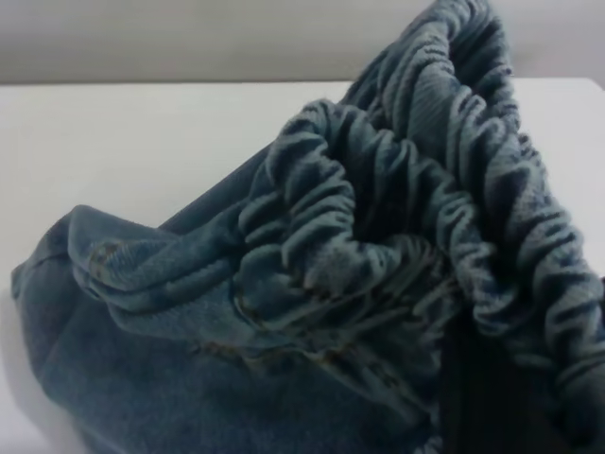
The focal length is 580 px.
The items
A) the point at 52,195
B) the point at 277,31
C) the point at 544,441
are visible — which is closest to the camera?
the point at 544,441

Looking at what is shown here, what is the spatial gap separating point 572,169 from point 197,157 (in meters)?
0.328

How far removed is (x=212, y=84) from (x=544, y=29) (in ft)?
1.174

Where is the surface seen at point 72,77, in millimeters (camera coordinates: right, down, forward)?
(-179, -119, 443)

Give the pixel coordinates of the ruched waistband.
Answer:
[379, 237]

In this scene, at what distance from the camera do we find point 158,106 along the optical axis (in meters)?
0.417

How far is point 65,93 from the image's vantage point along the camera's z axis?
15.24 inches

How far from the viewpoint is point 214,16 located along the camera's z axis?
1.525ft

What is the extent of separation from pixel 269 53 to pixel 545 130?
266 mm

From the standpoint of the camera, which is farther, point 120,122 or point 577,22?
point 577,22

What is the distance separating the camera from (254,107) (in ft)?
1.510

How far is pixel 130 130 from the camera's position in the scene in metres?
0.399

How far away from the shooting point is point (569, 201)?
49.1 cm

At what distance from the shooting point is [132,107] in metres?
0.407

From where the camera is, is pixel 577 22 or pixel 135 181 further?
pixel 577 22

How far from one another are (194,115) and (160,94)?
1.10 inches

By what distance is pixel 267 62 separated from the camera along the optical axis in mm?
524

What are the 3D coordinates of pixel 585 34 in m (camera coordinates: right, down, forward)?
(0.289, -0.209, 0.611)
